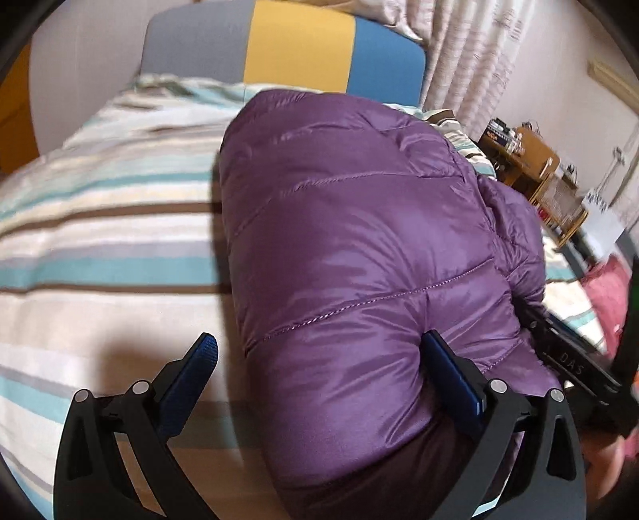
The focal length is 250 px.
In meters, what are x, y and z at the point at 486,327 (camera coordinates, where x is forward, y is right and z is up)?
(0.113, 0.093, -0.033)

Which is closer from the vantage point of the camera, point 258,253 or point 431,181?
point 258,253

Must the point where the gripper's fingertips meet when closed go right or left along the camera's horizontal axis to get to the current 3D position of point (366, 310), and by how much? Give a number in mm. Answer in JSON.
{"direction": "right", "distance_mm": 18}

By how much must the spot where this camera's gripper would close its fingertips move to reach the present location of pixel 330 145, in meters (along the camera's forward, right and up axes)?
(0.009, 0.007, 0.111)

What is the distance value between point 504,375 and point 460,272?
0.212ft

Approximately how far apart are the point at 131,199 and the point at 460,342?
27.6 centimetres

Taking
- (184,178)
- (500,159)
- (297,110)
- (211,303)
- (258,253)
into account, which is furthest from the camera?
(500,159)

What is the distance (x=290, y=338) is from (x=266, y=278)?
0.098 ft

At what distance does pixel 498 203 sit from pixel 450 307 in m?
0.13

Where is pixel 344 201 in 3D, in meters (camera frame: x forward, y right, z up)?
(0.117, 0.012, 0.032)

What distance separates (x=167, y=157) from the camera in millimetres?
225

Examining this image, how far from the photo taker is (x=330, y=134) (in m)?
0.15

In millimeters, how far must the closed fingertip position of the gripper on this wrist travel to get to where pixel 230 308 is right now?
55

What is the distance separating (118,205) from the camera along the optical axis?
0.542ft

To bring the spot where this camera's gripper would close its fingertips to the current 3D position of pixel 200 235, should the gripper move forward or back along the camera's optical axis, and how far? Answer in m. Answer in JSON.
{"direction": "forward", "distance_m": 0.039}

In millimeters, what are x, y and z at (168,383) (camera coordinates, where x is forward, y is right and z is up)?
(67, -52, -40)

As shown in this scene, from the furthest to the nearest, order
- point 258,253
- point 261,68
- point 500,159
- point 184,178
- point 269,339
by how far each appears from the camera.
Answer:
1. point 500,159
2. point 261,68
3. point 184,178
4. point 258,253
5. point 269,339

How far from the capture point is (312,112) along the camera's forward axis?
15.8cm

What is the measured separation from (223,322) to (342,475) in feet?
0.34

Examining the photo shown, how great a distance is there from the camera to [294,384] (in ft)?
0.27

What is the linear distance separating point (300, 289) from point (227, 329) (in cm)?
6.2

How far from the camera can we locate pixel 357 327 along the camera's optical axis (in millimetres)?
90

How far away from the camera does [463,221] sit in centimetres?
13.6

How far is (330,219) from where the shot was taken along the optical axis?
0.363ft

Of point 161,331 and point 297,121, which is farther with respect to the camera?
point 297,121

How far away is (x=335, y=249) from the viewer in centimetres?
10.4

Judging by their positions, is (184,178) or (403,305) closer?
(403,305)
